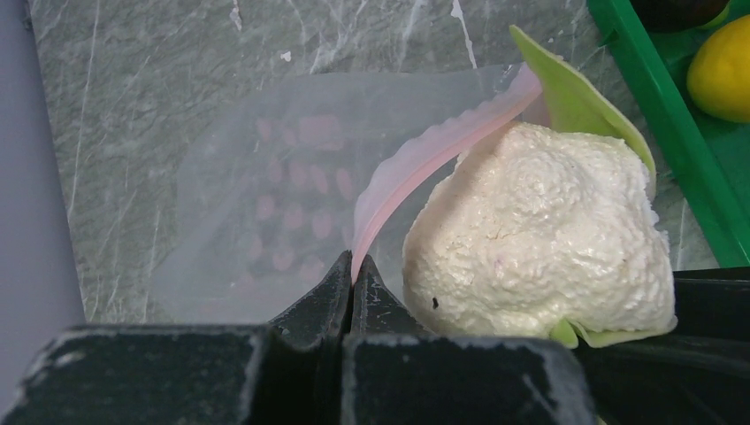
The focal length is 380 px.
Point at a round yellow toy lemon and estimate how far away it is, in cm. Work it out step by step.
Location: (720, 66)
Opposite edges: (718, 30), (718, 117)
Size in the image = 117 - 30 = 87 px
True size ≈ 6.2 cm
Depth = focal length · true size / size in the image = 380 · 6.2 / 87 = 27.1 cm
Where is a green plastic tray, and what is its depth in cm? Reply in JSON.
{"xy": [704, 143], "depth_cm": 26.0}
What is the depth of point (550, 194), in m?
0.109
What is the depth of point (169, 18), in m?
0.434
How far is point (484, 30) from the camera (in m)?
0.357
